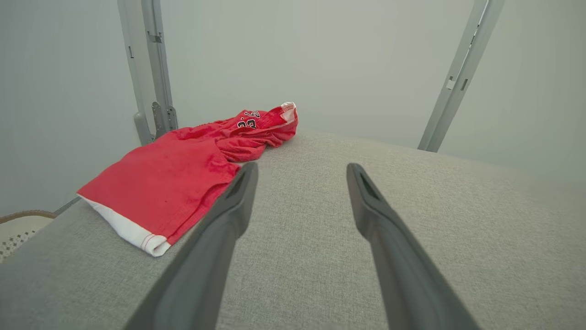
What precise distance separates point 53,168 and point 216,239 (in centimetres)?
78.1

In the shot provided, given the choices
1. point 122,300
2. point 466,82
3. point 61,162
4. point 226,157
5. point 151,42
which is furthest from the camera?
point 151,42

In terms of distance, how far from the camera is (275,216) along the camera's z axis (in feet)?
0.87

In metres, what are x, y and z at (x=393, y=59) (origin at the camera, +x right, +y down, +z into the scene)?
(0.306, -0.296, 0.680)

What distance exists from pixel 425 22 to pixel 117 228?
823 millimetres

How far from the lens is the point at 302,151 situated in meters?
0.41

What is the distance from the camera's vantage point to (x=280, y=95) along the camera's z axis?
805mm

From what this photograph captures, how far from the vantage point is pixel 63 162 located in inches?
22.59

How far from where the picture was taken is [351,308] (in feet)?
0.62

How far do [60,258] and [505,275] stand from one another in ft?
1.50

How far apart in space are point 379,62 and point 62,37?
0.86m

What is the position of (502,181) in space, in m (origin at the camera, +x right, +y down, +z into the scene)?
(0.381, 0.049, 0.394)

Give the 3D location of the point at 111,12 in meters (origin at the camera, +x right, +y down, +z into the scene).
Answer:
(-0.536, -0.415, 0.612)

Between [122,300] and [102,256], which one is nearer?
[122,300]

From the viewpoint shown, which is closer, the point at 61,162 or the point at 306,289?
the point at 306,289

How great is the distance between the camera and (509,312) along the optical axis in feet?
0.63

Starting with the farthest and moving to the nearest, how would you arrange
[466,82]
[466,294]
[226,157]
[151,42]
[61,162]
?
1. [151,42]
2. [466,82]
3. [61,162]
4. [226,157]
5. [466,294]

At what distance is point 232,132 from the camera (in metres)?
0.37

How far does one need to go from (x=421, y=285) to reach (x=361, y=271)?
0.603ft

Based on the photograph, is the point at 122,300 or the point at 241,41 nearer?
the point at 122,300

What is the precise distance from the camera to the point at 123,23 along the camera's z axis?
2.186 ft

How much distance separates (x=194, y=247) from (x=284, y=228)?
0.643 feet

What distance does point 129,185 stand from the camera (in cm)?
26.4
